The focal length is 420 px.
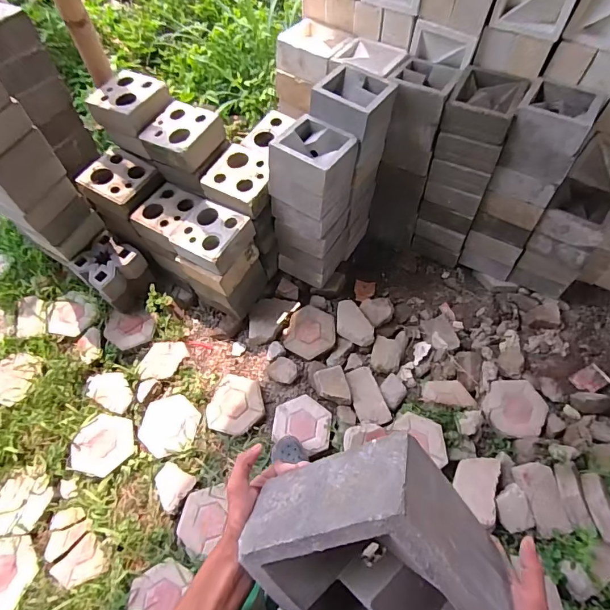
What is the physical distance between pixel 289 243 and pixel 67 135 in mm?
894

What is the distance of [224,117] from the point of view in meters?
2.026

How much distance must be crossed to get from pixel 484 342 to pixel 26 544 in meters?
1.672

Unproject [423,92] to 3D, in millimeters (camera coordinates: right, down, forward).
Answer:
(349, -621, 1227)

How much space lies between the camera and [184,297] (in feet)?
5.452

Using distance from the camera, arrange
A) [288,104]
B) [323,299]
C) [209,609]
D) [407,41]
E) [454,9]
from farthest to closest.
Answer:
[323,299] > [288,104] > [407,41] > [454,9] > [209,609]

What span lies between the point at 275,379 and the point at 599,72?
1.339 metres

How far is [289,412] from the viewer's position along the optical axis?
1.456 m

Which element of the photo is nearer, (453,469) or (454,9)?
(454,9)

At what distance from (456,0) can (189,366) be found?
1.431m

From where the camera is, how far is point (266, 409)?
1.485m

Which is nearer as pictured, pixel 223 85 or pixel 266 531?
pixel 266 531

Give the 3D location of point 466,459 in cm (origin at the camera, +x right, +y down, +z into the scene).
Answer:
(52.5, 50.3, 136.0)

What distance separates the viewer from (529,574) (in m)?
0.421

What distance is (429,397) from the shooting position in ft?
4.940

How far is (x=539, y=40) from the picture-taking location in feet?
3.779

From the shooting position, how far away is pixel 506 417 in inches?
57.50

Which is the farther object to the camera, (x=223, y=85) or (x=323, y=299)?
(x=223, y=85)

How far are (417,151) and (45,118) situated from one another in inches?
49.17

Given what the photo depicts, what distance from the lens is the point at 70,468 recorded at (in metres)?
1.369

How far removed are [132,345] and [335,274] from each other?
0.829 meters

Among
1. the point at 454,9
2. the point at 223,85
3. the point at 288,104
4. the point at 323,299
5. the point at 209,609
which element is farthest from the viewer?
the point at 223,85

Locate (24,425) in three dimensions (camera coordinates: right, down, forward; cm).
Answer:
(-93.7, 40.1, 139.6)
